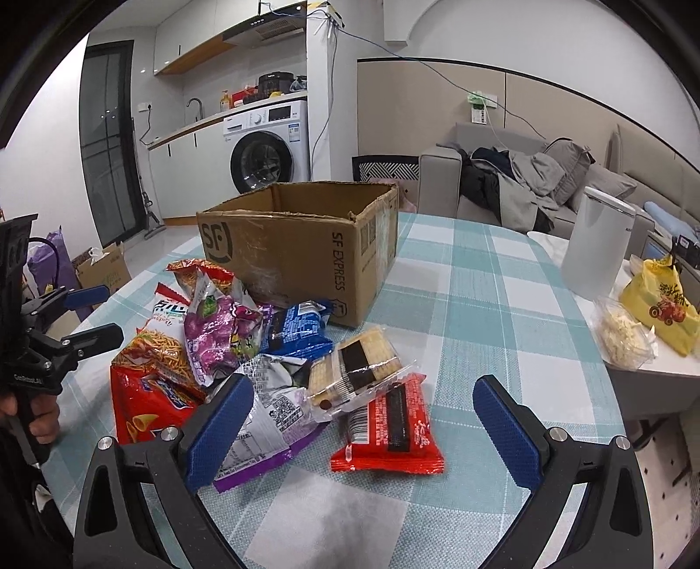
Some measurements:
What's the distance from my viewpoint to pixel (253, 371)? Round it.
14 cm.
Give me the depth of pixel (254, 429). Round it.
12 cm.
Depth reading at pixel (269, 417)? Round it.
12 cm.
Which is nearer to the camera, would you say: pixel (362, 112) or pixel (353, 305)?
Pixel (353, 305).
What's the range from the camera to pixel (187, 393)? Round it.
14 cm.
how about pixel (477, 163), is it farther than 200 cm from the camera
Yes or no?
No.
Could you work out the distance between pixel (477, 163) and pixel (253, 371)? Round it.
141 cm.
